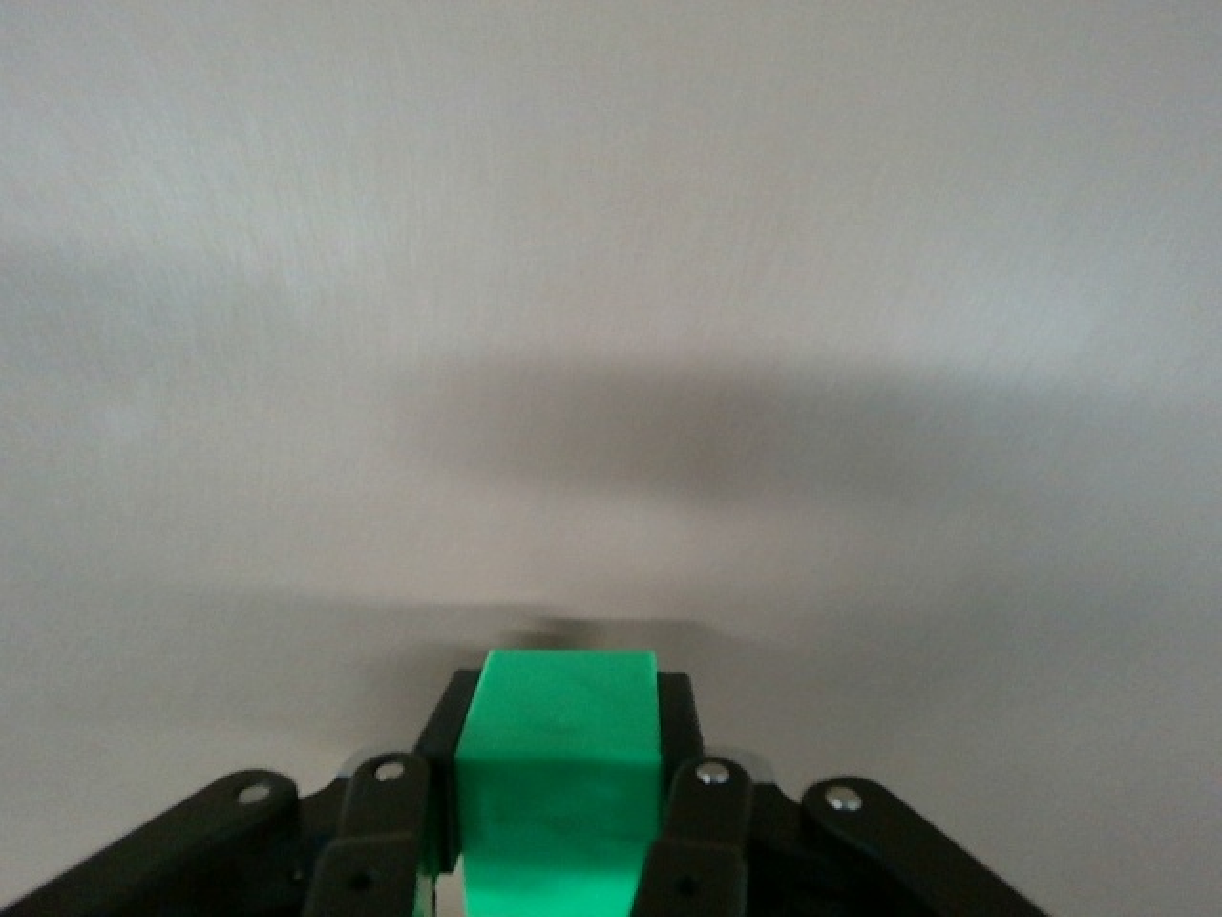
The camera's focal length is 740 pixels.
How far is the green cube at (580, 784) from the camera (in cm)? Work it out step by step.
Actual size ~ 3.4 cm
Opposite edges: (457, 784), (659, 784)
Size in the image = 659 - 457 = 202 px
Distance from the camera = focal length * actual size / size in the image = 740 * 3.4 / 202 = 12.5 cm
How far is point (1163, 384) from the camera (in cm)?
17.2
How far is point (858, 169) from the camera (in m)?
0.161
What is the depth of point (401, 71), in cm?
15.3
